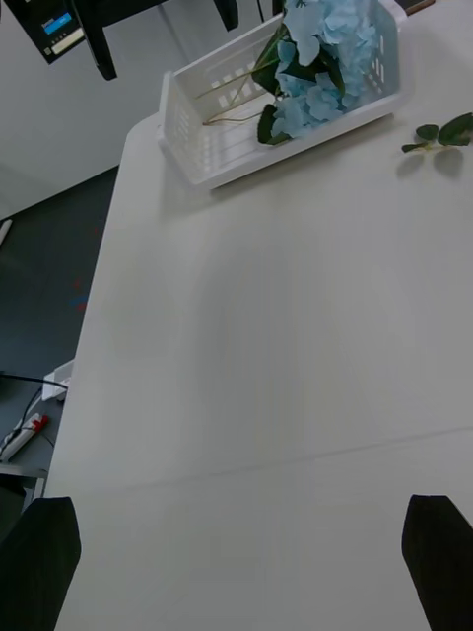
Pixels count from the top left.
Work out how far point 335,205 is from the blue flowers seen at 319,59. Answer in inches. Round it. Around 8 in
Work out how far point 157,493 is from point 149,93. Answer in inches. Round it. Around 93 in
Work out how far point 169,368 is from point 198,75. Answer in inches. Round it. Around 22 in
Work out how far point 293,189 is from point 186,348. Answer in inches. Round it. Around 11 in
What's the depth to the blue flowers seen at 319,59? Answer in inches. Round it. Around 20 in
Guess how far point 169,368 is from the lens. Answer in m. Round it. Around 0.48 m
